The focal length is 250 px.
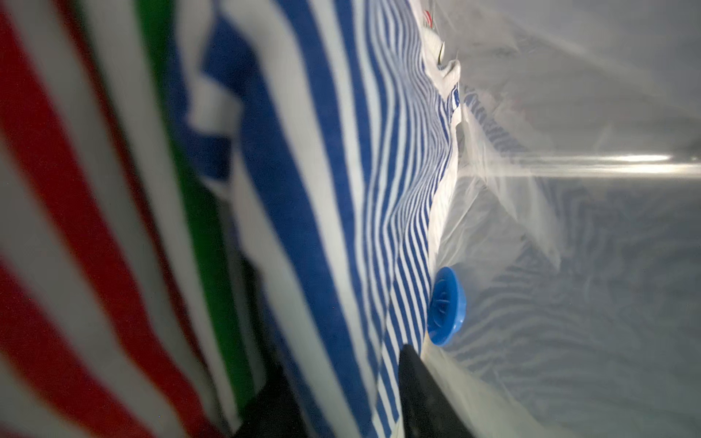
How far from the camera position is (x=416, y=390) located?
7.2cm

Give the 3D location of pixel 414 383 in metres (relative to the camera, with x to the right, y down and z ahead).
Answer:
(0.019, 0.046, 0.074)

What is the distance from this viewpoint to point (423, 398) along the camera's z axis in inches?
2.68

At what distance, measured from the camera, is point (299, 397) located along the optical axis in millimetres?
61

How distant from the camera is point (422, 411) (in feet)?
0.22

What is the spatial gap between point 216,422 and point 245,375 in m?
0.02

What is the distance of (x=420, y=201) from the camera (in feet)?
0.53

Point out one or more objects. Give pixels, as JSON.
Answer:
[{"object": "round blue valve cap", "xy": [446, 307]}]

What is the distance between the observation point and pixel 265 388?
71 mm

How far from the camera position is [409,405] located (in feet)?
0.24

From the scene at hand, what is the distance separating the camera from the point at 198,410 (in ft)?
0.23

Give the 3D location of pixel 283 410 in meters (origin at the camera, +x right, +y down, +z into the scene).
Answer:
(-0.018, 0.048, 0.066)
